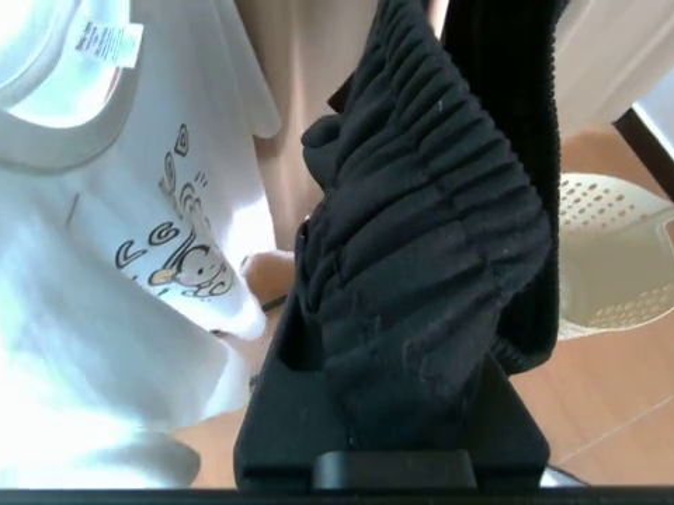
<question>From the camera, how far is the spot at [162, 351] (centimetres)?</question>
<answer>Measured from the camera, the spot at [162, 351] is 42.6 centimetres away.</answer>
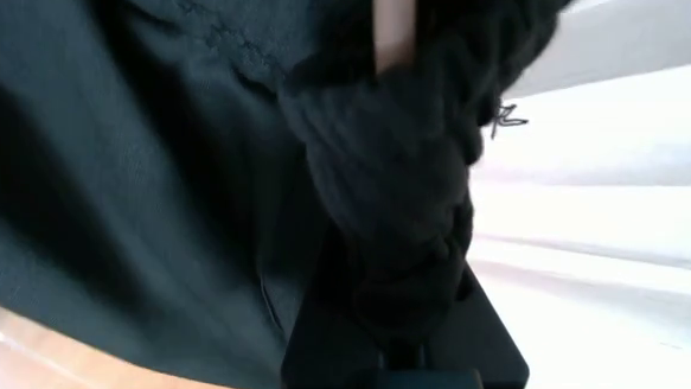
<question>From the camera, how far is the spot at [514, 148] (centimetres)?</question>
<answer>Measured from the camera, the spot at [514, 148] is 65.7 centimetres away.</answer>
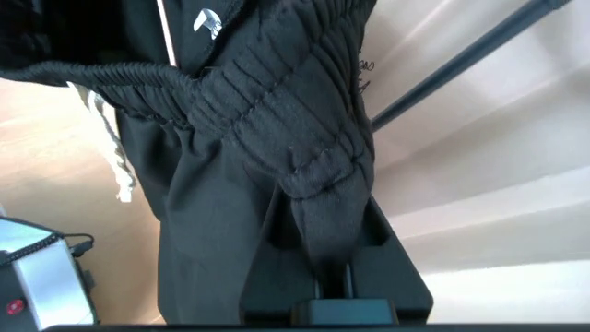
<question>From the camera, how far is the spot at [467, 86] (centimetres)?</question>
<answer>Measured from the camera, the spot at [467, 86] is 54.0 centimetres away.</answer>
